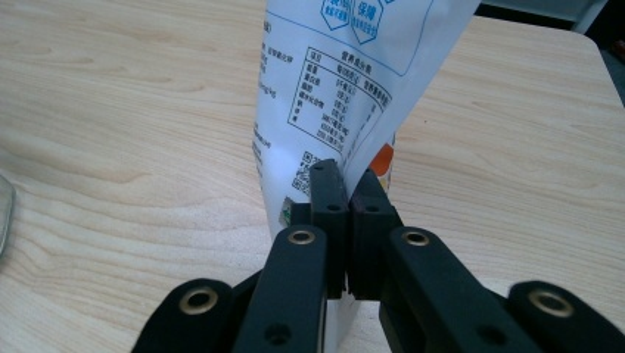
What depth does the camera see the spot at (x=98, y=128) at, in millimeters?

237 millimeters.

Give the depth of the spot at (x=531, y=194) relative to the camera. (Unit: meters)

0.205 meters.

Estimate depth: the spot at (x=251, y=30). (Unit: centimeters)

33.5 centimeters.

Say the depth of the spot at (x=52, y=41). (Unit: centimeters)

31.5 centimeters.

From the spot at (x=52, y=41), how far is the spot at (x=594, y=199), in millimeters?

475 millimeters.

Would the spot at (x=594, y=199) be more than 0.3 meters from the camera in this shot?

No.

